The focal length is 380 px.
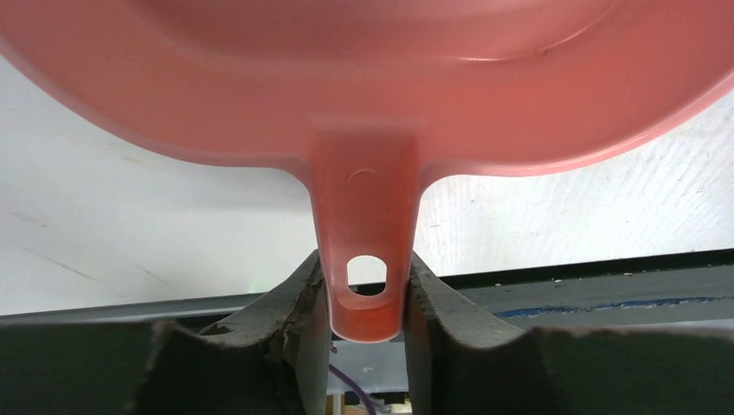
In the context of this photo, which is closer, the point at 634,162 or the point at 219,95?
the point at 219,95

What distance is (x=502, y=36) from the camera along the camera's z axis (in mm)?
92

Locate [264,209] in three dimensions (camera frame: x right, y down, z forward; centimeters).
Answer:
(-4.8, -0.1, 16.6)

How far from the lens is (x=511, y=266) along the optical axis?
0.735 feet

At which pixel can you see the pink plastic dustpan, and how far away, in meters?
[364, 104], 0.092 meters

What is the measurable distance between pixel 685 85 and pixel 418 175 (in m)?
0.06

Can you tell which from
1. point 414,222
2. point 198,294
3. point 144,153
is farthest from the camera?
point 198,294

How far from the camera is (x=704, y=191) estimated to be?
16.0 cm

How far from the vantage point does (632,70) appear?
8.3 cm

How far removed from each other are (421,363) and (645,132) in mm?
78

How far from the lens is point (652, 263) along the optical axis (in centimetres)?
23.8

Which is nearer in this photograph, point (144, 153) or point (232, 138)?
point (232, 138)

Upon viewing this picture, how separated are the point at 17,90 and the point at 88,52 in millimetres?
53

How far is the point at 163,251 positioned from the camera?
198 mm

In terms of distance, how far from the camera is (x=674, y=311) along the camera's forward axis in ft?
1.02

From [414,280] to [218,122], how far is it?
0.224ft

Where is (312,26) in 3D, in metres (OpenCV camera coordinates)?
(-0.014, -0.045, 0.091)

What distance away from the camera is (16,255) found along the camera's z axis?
0.20 meters
